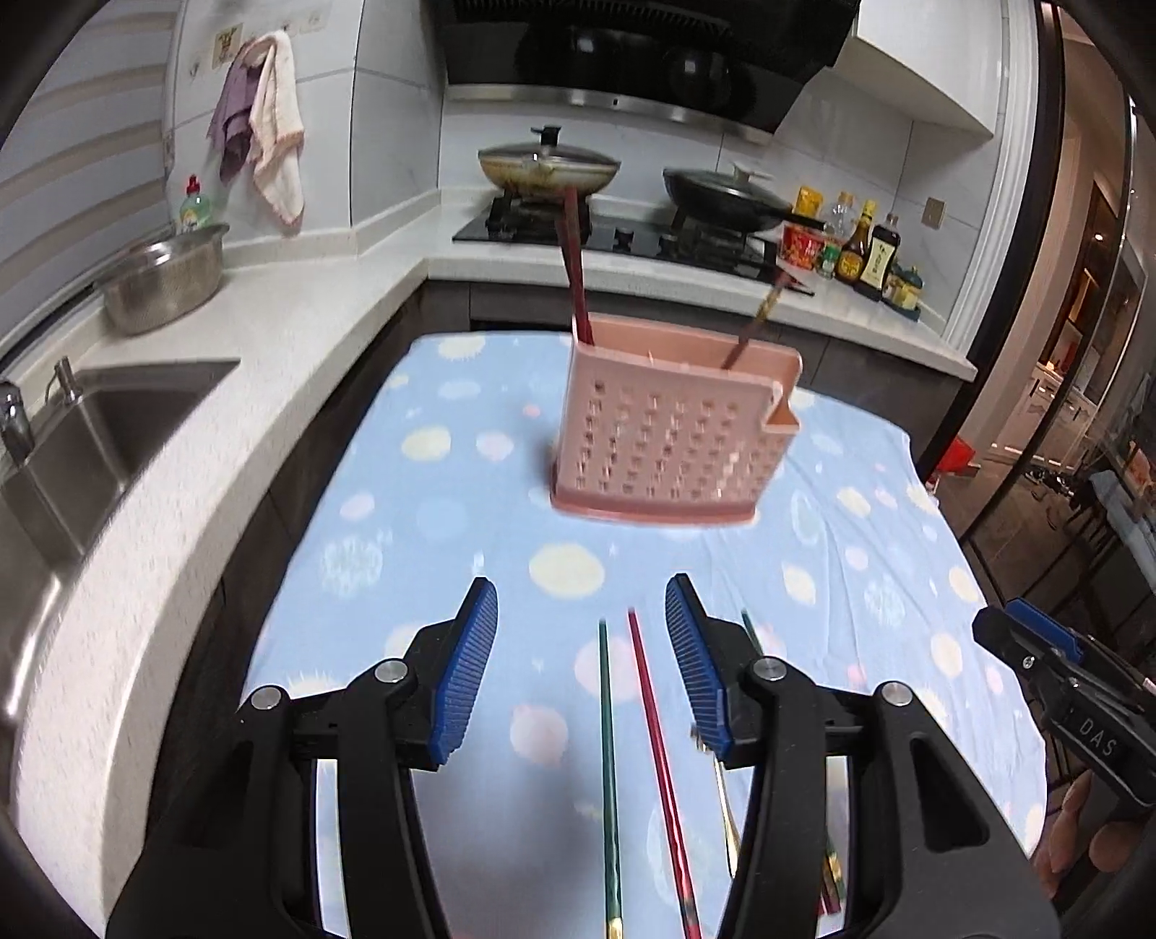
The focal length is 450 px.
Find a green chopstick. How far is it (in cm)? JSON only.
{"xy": [604, 650], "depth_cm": 27.3}
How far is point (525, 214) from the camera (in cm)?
87.4
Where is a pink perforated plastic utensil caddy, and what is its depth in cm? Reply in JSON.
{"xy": [672, 438], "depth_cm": 31.2}
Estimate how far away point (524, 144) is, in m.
0.777
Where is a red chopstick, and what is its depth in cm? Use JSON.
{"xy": [660, 768], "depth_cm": 21.5}
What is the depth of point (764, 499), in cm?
40.5
